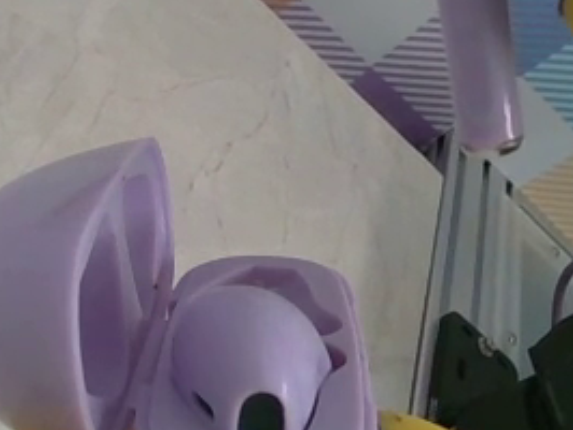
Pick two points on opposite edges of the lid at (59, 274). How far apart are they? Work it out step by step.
Real size ≈ 2.8 cm
Opposite edges: (11, 427), (99, 148)
Size in the image = √((99 − 11)² + (427 − 148)²) = 293 px
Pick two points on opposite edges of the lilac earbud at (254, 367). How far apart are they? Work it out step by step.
Real size ≈ 1.3 cm
Opposite edges: (173, 367), (330, 367)
Size in the image = 330 − 173 = 157 px
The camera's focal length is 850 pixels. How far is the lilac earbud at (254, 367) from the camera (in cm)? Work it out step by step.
Depth = focal length × real size ÷ size in the image = 850 × 1.3 ÷ 157 = 7.0 cm
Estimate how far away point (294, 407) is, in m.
0.065
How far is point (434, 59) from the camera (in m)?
0.708
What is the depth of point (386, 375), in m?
0.496
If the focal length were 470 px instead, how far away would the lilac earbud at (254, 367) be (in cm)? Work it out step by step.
Depth = focal length × real size ÷ size in the image = 470 × 1.3 ÷ 157 = 3.9 cm
